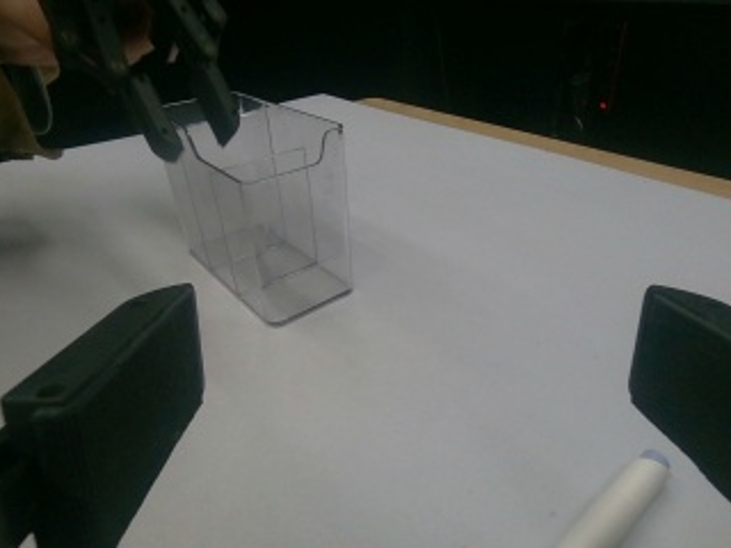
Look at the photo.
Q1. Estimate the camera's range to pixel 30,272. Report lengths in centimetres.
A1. roughly 34.0cm

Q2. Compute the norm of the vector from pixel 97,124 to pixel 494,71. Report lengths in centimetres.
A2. roughly 125.0cm

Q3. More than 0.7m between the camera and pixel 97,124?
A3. yes

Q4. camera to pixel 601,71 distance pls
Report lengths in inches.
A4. roughly 77.4in

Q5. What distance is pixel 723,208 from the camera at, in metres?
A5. roughly 0.385m

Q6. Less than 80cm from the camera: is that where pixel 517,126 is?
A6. no

